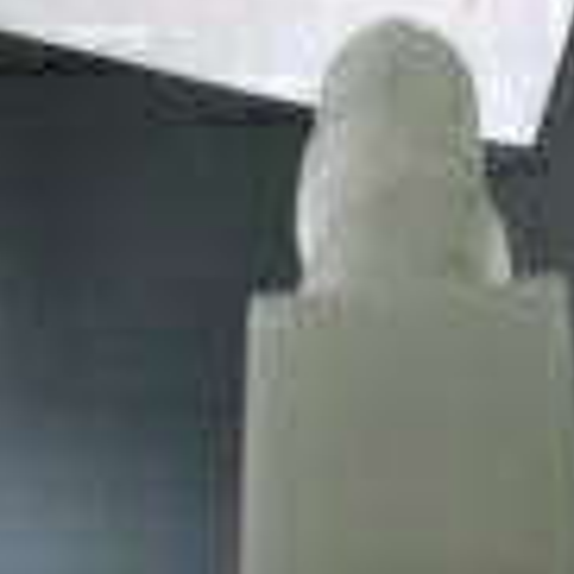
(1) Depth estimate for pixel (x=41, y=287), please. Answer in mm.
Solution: I'd estimate 277 millimeters.
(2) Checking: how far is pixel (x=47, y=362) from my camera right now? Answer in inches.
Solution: 11 inches or so.
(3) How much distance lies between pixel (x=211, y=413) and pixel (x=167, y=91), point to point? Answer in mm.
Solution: They're about 75 millimeters apart.
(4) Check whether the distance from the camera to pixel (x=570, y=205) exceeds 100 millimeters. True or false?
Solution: True
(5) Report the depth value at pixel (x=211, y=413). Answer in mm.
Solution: It's 301 millimeters away.
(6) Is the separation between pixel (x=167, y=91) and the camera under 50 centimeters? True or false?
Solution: True
